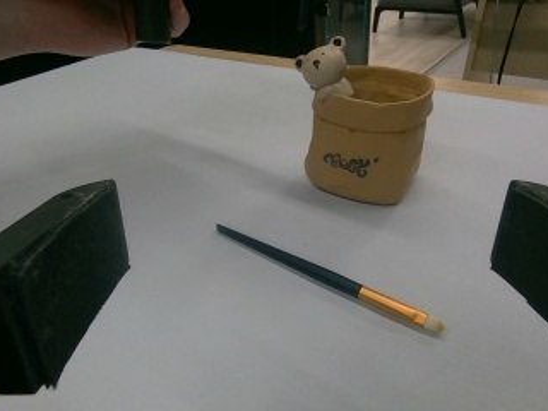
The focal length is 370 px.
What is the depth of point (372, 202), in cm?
26.3
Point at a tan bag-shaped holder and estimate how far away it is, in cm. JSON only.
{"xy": [369, 129], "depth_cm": 23.0}
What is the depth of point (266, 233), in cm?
25.1
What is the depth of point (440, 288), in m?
0.201
